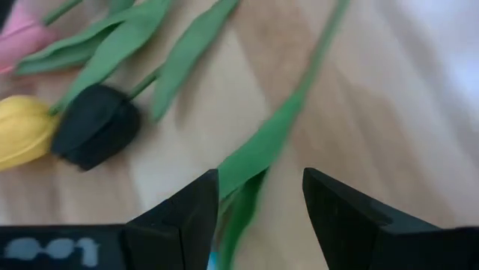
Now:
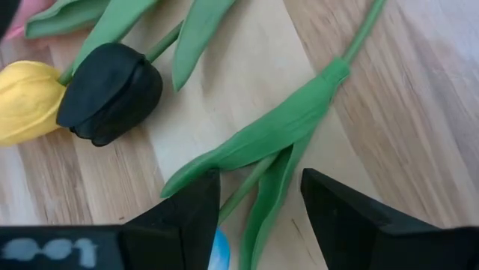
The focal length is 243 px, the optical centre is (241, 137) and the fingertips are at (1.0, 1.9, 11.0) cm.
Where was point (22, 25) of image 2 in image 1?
[11, 65]
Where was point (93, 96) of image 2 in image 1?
[84, 128]
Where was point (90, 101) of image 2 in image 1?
[81, 131]
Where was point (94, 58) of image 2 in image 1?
[85, 96]
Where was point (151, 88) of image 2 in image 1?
[133, 122]
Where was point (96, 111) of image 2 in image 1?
[85, 141]
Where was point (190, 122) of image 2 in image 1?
[166, 150]
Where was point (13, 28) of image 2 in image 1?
[3, 65]
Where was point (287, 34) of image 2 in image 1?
[247, 78]
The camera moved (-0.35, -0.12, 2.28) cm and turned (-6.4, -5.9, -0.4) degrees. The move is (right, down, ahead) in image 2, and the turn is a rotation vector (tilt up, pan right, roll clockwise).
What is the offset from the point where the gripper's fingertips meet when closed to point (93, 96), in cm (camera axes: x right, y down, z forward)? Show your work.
Same point in image 1: (84, 128)
Lens distortion: small
Corrected for the turn = (84, 128) rotated by (6.4, 5.9, 0.4) degrees = (116, 101)
Parallax in x = 116 - 93 = 23 px
Pixels from centre = 116 - 241 = -125 px
Depth = (focal length * move right - pixels from centre * move ahead) / parallax = (243 * (-0.35) - (-125) * 2.28) / 23 = (-85.05 - (-285)) / 23 = 199.95 / 23 = 8.7 cm
Right of the camera = (x - centre x) * depth / focal length = (93 - 241) * 8.7 / 243 = -5.3 cm
Down from the camera = (y - centre y) * depth / focal length = (96 - 137) * 8.7 / 243 = -1.5 cm
Offset = (right, down, depth) - fingertips = (-5.3, -1.5, 8.7) - (1.0, 1.9, 11.0) = (-6.3, -3.4, -2.3) cm
Would closing now pinch that exact spot? no
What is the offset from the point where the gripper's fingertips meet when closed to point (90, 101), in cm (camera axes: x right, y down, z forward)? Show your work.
Same point in image 1: (81, 131)
Lens distortion: small
Corrected for the turn = (81, 131) rotated by (6.4, 5.9, 0.4) degrees = (114, 104)
Parallax in x = 114 - 90 = 24 px
Pixels from centre = 114 - 241 = -127 px
Depth = (focal length * move right - pixels from centre * move ahead) / parallax = (243 * (-0.35) - (-127) * 2.28) / 24 = (-85.05 - (-289.56)) / 24 = 204.51 / 24 = 8.5 cm
Right of the camera = (x - centre x) * depth / focal length = (90 - 241) * 8.5 / 243 = -5.3 cm
Down from the camera = (y - centre y) * depth / focal length = (101 - 137) * 8.5 / 243 = -1.3 cm
Offset = (right, down, depth) - fingertips = (-5.3, -1.3, 8.5) - (1.0, 1.9, 11.0) = (-6.3, -3.2, -2.5) cm
Would closing now pinch that exact spot? no
